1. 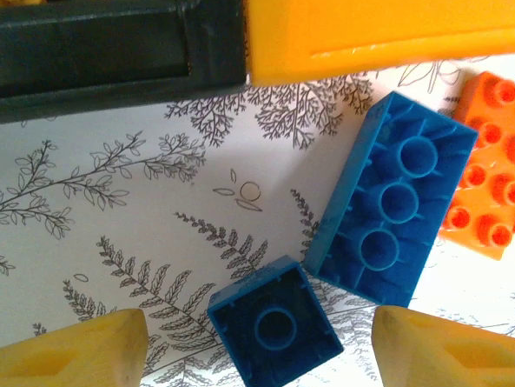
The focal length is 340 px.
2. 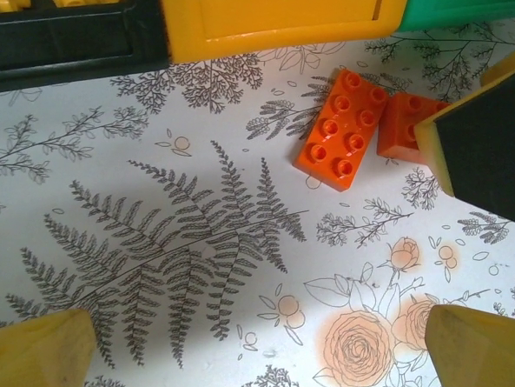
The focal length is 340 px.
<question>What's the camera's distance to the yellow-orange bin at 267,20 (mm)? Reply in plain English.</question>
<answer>The yellow-orange bin at 267,20 sits 157 millimetres from the camera.</answer>
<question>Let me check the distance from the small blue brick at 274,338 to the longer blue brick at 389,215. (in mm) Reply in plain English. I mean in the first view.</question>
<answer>In the real scene, the small blue brick at 274,338 and the longer blue brick at 389,215 are separated by 53 millimetres, point to point.</answer>
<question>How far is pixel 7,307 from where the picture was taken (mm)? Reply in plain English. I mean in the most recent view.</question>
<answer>Pixel 7,307 sits 148 millimetres from the camera.</answer>
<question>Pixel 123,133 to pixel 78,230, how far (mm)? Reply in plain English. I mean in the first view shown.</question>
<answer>The segment joining pixel 123,133 and pixel 78,230 has a length of 38 millimetres.</answer>
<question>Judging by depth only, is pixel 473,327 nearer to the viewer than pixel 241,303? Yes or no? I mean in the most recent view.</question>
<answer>yes</answer>
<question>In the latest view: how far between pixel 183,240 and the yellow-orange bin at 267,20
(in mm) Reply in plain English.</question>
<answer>The actual distance between pixel 183,240 and the yellow-orange bin at 267,20 is close to 112 millimetres.</answer>
